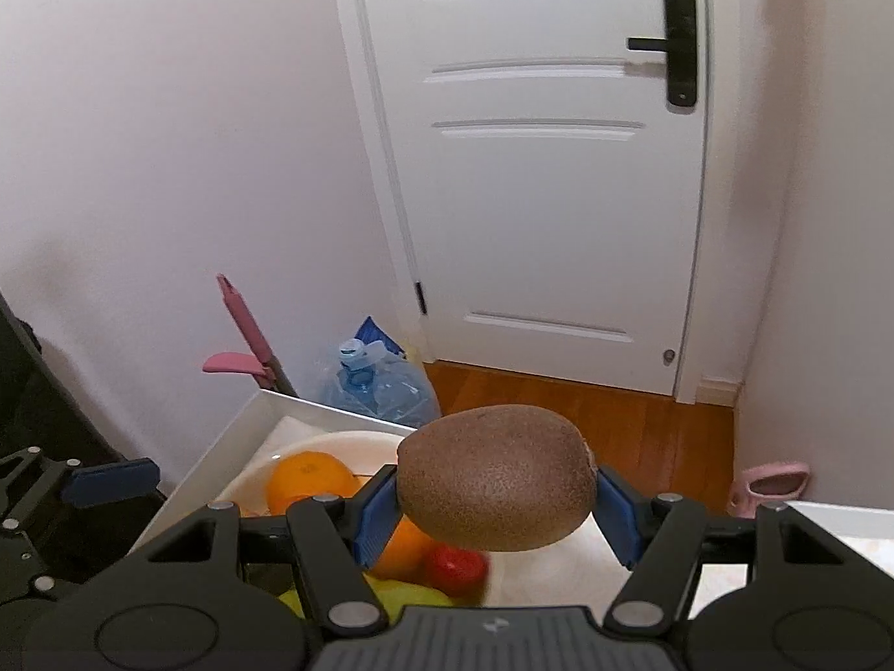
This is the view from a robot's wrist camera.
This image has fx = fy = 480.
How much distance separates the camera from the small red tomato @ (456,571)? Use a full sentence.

The small red tomato @ (456,571) lies at roughly 9.0 in from the camera.

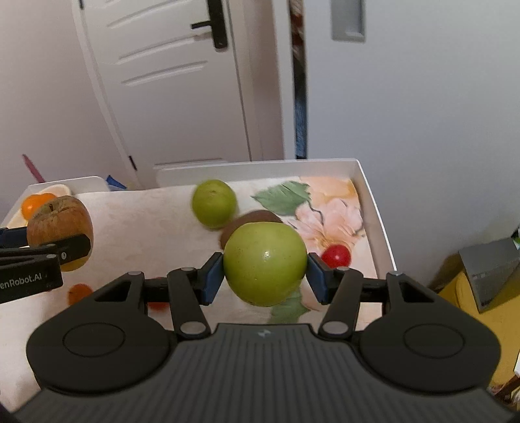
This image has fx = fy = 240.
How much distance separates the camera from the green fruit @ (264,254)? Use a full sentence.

The green fruit @ (264,254) lies at roughly 4.6 in from the camera.

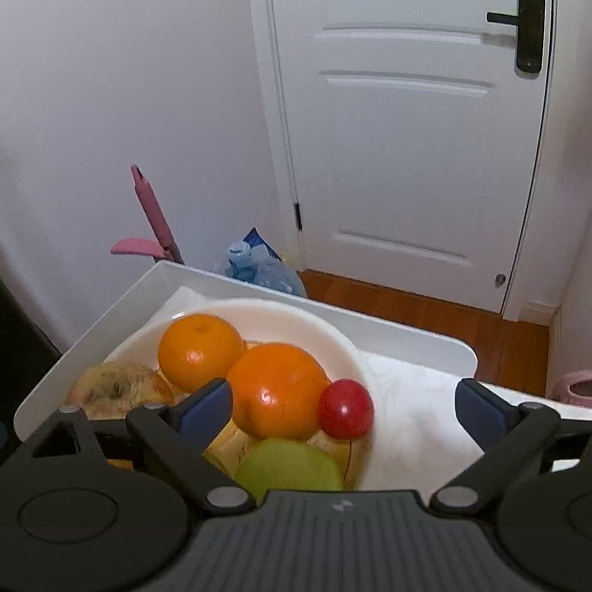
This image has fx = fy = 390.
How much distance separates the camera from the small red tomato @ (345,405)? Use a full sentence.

The small red tomato @ (345,405) lies at roughly 7.8 in from the camera.

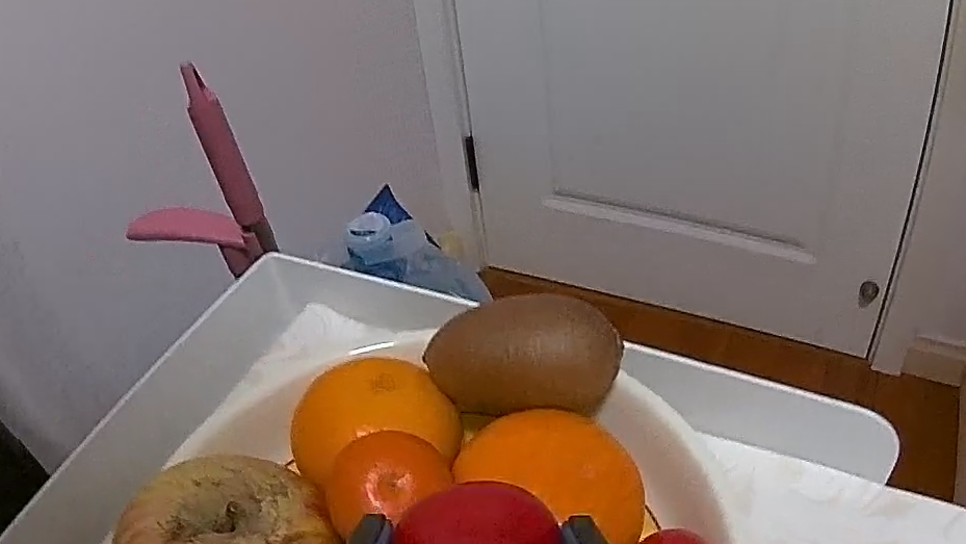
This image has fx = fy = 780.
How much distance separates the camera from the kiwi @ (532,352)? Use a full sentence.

The kiwi @ (532,352) lies at roughly 9.3 in from the camera.

